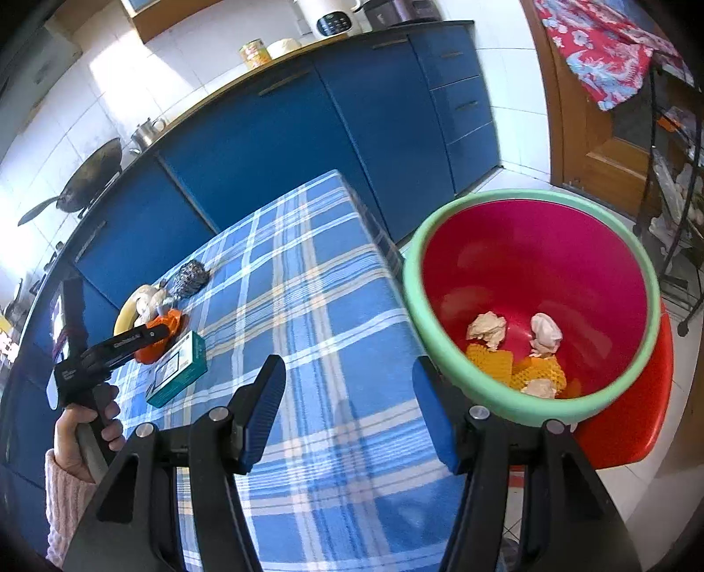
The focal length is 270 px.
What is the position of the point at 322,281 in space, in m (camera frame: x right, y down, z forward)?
(-0.025, -0.009, 0.242)

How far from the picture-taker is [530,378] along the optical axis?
31.3 centimetres

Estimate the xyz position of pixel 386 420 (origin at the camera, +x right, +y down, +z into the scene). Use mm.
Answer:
(21, 74, 141)

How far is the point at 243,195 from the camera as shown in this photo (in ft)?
2.088

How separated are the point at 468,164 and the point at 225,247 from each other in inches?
41.61

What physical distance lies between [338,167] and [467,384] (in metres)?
0.732

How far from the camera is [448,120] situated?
0.839m

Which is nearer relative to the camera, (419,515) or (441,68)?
(419,515)

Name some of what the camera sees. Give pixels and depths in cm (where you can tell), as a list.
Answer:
- medicine box (180, 369): 21.6 cm
- red stool (629, 417)
- orange bag (172, 318): 29.4 cm

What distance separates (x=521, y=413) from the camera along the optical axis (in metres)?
0.130

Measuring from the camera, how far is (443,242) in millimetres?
261

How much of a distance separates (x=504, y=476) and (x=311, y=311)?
0.631 feet

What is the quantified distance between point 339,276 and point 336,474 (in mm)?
159

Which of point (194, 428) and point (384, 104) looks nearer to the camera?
point (194, 428)

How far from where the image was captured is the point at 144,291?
1.236 feet

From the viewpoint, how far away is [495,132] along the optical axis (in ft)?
3.266

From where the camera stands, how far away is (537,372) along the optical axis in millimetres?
313

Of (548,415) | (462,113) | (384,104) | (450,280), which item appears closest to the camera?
(548,415)
